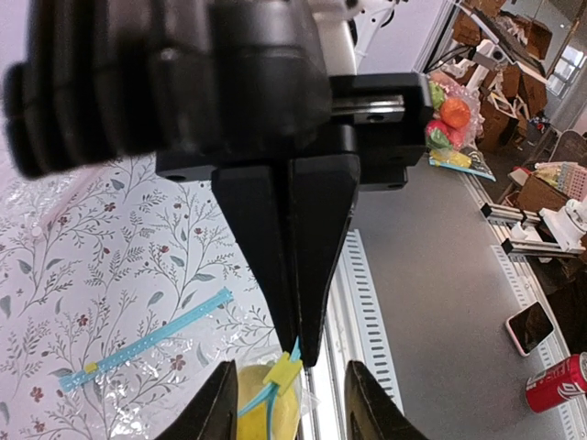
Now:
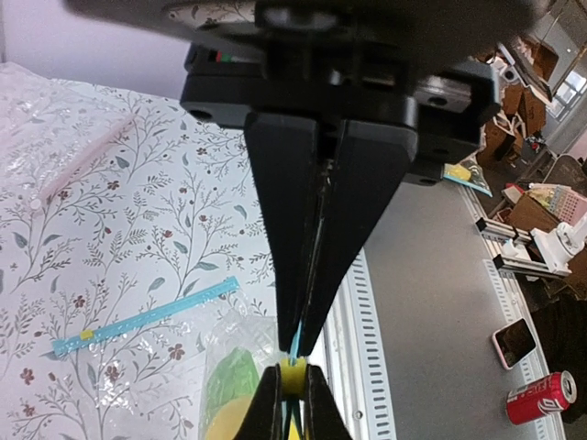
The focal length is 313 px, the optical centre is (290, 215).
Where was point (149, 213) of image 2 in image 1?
[145, 230]
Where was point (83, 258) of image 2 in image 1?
[85, 278]
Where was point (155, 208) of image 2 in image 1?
[151, 225]
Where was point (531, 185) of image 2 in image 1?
[537, 165]
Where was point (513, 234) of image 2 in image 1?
[520, 216]
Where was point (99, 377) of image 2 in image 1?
[104, 391]
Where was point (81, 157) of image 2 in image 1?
[77, 182]
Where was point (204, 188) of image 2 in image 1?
[198, 201]
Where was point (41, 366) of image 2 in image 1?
[49, 383]
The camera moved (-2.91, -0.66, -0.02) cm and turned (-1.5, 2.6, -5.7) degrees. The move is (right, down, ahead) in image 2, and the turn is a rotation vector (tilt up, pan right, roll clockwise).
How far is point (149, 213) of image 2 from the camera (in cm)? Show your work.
In image 1: (145, 230)
Lens distortion: too large to triangulate
Depth by eye: about 39.1 cm
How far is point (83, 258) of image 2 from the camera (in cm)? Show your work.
In image 1: (85, 278)
Lens distortion: too large to triangulate
Depth by eye: about 31.5 cm
